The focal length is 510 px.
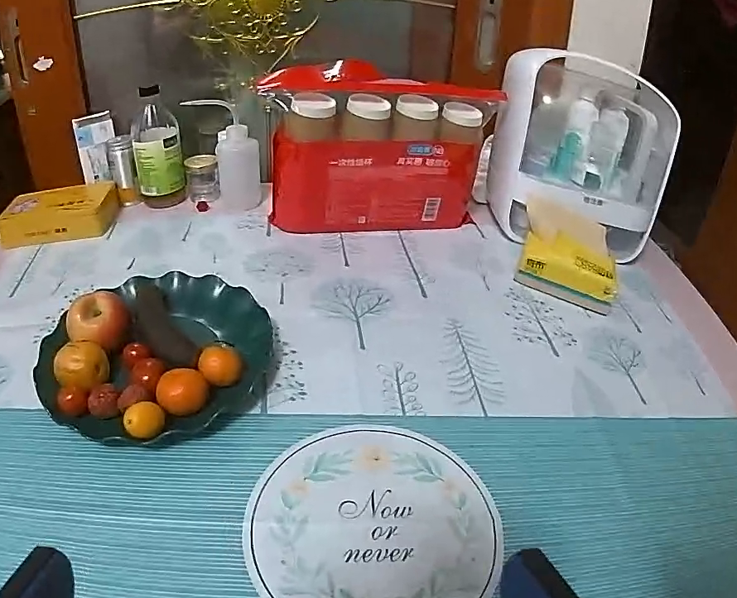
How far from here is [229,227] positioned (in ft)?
2.317

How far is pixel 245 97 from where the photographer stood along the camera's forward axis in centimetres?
78.7

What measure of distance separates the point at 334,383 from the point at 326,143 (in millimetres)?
305

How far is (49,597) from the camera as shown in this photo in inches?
2.94

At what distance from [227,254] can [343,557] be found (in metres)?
0.430

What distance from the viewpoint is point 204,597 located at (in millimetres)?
296

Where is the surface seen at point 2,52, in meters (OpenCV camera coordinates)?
(-0.591, -0.480, 0.648)

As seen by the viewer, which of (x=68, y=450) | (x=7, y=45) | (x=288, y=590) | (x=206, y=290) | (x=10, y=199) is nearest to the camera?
(x=288, y=590)

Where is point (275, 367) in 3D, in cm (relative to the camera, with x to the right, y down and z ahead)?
(-9.1, 6.7, 49.0)

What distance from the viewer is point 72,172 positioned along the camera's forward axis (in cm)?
78.5

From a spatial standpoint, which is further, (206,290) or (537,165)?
(537,165)

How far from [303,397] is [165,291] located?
215 mm

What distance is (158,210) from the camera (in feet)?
2.440

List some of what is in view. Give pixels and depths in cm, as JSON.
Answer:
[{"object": "table", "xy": [657, 378], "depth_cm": 55.1}, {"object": "round placemat", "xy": [372, 539], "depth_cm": 35.3}]

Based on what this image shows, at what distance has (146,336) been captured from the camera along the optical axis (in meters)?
0.460

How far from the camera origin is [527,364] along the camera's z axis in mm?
537

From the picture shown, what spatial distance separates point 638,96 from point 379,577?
72.2 centimetres

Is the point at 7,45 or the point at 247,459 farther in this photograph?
the point at 7,45
